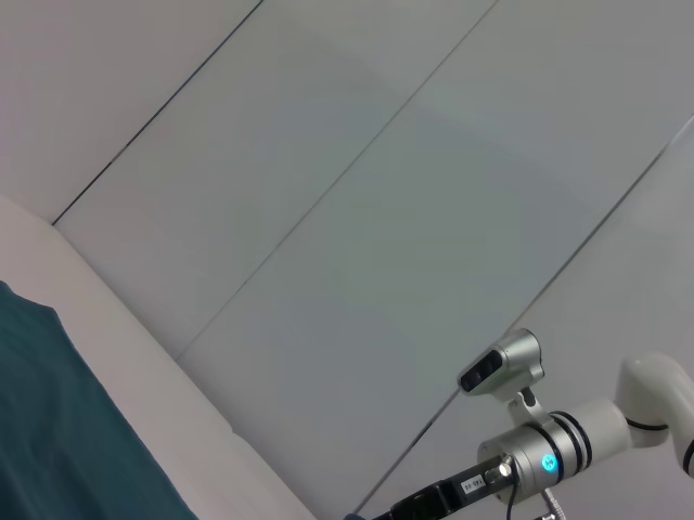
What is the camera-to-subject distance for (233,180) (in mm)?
1164

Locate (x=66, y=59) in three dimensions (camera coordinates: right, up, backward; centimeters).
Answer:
(-44.0, 33.3, -107.8)

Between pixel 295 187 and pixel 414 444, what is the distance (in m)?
0.467

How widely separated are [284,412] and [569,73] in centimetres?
68.0

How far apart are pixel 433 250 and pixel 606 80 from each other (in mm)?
365

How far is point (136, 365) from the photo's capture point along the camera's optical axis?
0.874 metres

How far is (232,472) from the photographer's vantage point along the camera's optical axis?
79.0cm

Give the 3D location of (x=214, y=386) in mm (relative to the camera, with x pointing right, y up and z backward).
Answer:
(-198, -193, -1047)

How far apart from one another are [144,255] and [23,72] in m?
0.348

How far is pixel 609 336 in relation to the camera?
0.888m

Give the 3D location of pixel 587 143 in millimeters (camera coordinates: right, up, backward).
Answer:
(366, 180, -985)

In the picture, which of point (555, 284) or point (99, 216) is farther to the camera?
point (99, 216)

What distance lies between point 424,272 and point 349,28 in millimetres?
483

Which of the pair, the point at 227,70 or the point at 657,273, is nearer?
the point at 657,273

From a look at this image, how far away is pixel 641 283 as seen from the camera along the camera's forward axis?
0.898 metres

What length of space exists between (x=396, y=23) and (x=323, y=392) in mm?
648

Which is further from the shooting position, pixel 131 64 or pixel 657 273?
pixel 131 64

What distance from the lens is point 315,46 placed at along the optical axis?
1195mm

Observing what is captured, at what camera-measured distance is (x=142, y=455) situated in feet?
1.985

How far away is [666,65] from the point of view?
985 millimetres

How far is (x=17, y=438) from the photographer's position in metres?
0.458
